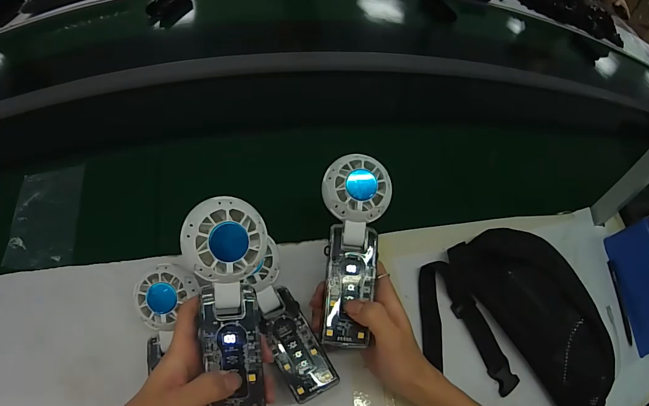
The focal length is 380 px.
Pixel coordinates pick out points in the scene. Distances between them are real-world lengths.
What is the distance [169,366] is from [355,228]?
195mm

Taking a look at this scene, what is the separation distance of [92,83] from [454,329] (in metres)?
0.734

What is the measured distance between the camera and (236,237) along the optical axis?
249 mm

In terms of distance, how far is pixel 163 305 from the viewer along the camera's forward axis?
0.293m

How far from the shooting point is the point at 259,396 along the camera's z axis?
248 mm

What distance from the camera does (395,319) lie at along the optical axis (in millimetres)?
302

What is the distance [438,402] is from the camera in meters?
0.293

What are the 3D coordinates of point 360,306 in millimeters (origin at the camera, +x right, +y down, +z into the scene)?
(31, 83, 301)

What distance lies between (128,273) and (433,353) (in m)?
0.331

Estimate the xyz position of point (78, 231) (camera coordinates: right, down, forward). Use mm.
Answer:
(-282, 28, 373)

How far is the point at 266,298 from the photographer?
0.337 m

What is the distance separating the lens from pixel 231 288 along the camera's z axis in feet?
0.865

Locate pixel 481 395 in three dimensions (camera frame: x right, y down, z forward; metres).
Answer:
(0.183, 0.200, 0.354)

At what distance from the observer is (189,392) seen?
21.6cm

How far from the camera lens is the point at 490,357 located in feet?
1.211
